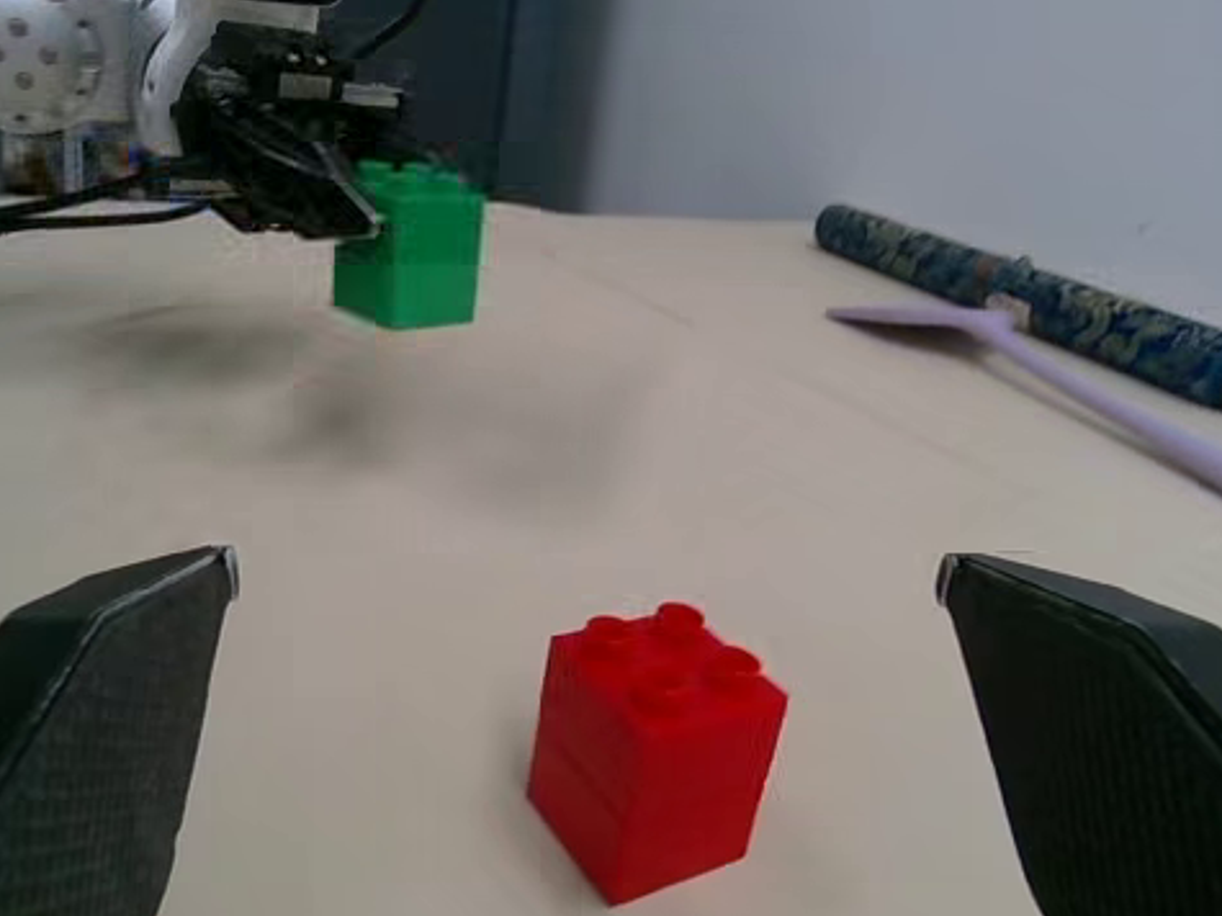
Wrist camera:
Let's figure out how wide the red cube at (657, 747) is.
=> 43 millimeters
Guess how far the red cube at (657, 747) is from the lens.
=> 163 millimeters
